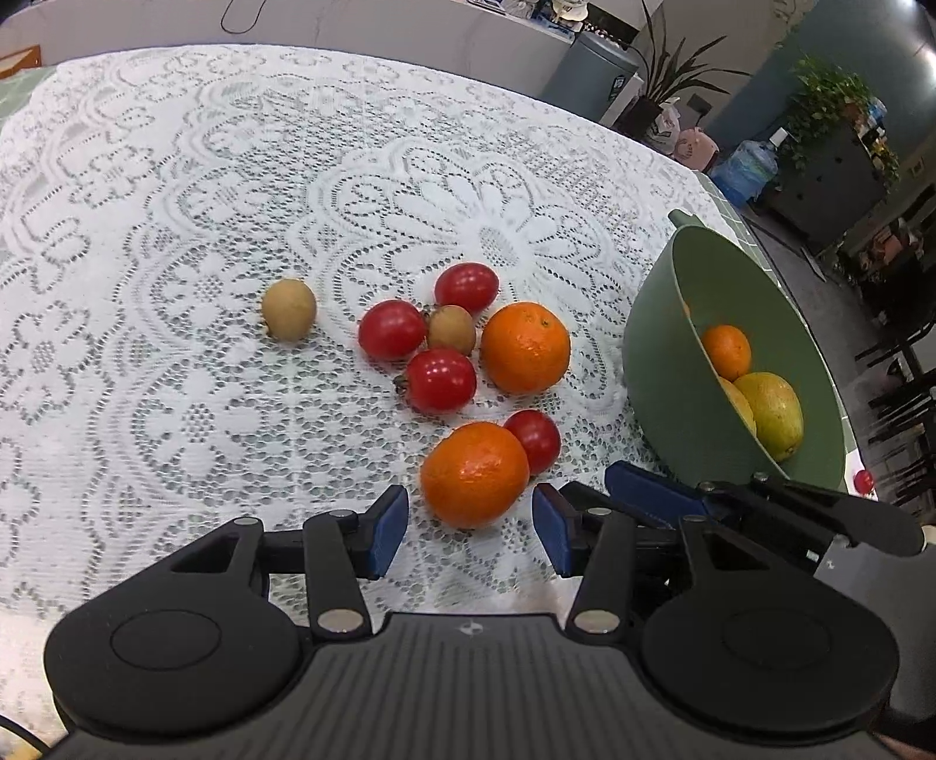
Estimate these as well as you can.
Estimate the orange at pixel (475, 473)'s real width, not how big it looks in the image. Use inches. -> Something like 1.7 inches.
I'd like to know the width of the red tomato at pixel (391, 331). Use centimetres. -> About 3.1 centimetres, judging by the image.
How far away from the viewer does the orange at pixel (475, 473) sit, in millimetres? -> Around 156 millimetres.
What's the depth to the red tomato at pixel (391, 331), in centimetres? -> Depth: 19.1 centimetres.
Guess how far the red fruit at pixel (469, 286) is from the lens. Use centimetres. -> Roughly 21.9 centimetres.
